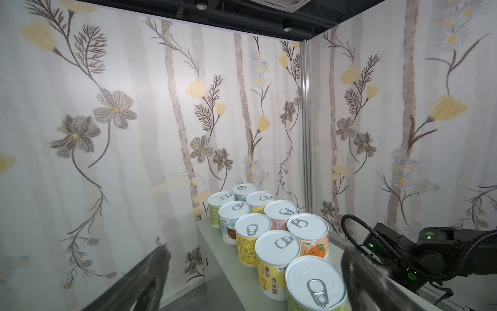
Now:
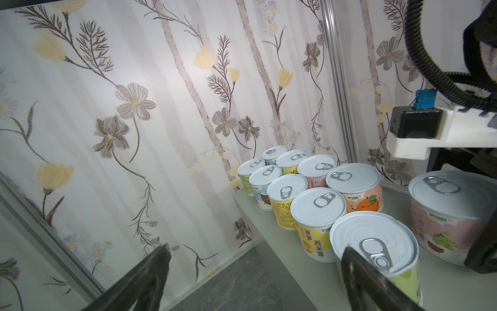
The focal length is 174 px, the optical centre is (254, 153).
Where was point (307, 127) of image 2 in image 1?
[275, 170]
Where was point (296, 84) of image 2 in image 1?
[272, 131]
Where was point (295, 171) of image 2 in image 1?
[262, 211]
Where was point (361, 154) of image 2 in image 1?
[316, 204]
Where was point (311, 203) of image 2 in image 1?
[273, 243]
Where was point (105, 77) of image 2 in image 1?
[92, 77]
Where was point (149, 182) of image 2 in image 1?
[104, 193]
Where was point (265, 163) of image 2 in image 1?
[235, 198]
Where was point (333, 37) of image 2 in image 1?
[307, 103]
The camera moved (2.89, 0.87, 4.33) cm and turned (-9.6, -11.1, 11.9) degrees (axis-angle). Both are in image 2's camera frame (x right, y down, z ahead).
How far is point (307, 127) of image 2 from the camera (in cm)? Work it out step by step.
Match in image 1: (275, 170)
Lens distortion: small
Without the rotation = (275, 170) rotated by (9.6, 11.1, -11.9) degrees = (310, 132)
Shift in y = 132 - 127 = 5 px, too small to triangulate
Estimated depth ≈ 85.9 cm
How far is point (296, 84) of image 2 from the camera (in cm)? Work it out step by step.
Match in image 1: (272, 131)
Lens distortion: small
Without the rotation = (272, 131) rotated by (9.6, 11.1, -11.9) degrees = (300, 92)
Shift in y = 92 - 84 = 8 px, too small to triangulate
Estimated depth ≈ 79.5 cm
